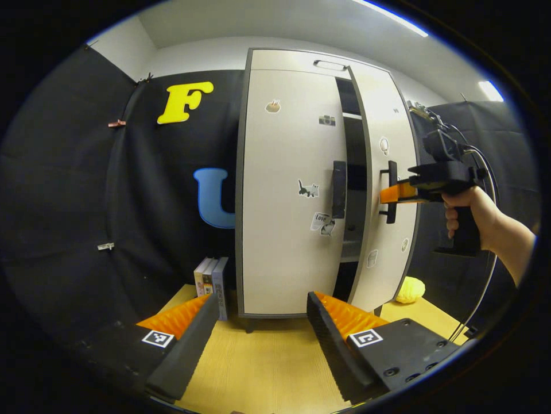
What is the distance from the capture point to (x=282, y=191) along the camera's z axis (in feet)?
1.385

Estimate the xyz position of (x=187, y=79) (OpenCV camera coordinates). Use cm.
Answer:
(-47.9, -82.7, 70.8)

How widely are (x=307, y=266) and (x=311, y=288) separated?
0.278 ft

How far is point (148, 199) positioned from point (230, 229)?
0.439 meters

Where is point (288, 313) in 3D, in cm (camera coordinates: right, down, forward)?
(4.7, 36.2, 46.8)

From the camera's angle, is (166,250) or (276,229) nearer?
(276,229)

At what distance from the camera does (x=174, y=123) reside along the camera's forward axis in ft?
2.407

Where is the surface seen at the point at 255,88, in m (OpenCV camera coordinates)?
(-0.047, -0.366, 0.399)

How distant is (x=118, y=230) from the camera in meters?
0.656

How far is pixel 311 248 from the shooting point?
44.1 centimetres

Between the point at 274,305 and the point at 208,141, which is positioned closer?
the point at 274,305

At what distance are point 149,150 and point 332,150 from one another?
83.2cm

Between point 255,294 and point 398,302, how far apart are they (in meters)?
0.610

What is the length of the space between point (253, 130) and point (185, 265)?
0.791 meters

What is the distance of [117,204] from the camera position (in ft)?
2.152

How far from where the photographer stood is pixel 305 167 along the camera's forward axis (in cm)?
42.1

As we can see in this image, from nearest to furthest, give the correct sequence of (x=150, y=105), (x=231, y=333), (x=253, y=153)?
(x=253, y=153) → (x=231, y=333) → (x=150, y=105)

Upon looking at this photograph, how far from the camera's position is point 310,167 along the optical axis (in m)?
0.421

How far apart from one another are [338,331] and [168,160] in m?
0.931

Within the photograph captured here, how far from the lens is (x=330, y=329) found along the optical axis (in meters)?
0.085

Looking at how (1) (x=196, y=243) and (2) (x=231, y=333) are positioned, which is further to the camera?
(1) (x=196, y=243)

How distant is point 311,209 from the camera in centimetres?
43.0

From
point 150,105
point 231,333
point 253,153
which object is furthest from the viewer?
point 150,105
